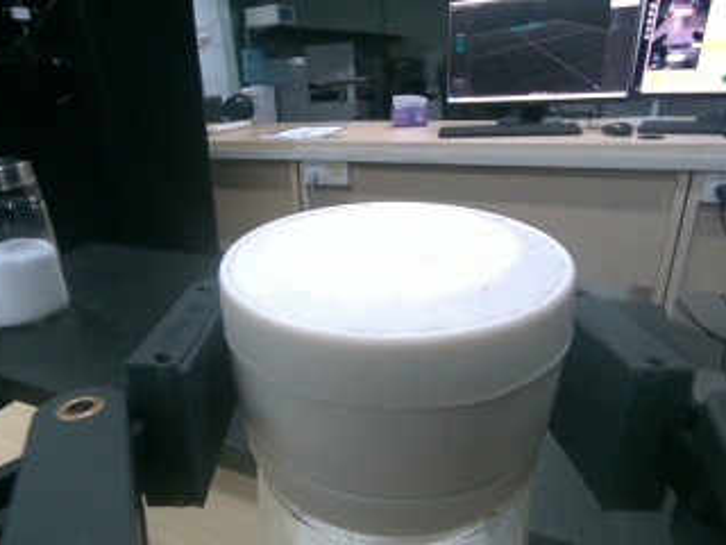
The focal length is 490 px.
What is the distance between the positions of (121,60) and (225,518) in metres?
1.379

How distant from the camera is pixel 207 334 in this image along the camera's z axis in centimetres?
7.6

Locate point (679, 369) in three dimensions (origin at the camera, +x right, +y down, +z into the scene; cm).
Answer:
(4.4, 1.3, 7.0)

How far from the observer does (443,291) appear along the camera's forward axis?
0.069 metres

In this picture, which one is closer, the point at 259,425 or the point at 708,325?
the point at 259,425

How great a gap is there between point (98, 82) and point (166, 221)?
1.454 ft

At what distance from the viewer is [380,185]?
1545 mm

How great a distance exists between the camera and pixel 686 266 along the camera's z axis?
1323 mm

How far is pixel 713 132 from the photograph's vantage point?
1.293 metres

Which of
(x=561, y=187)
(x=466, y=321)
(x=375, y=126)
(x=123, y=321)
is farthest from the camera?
(x=375, y=126)

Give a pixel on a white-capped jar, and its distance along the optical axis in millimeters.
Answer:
(395, 341), 60 millimeters

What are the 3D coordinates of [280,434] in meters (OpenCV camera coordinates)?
(-0.012, 0.024, 0.071)

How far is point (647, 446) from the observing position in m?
0.074

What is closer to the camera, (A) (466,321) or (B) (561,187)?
(A) (466,321)

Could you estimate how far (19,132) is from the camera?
1.221 meters

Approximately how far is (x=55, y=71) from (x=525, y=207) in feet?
4.373

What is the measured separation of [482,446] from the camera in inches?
2.68

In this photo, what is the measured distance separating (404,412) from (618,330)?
0.040m
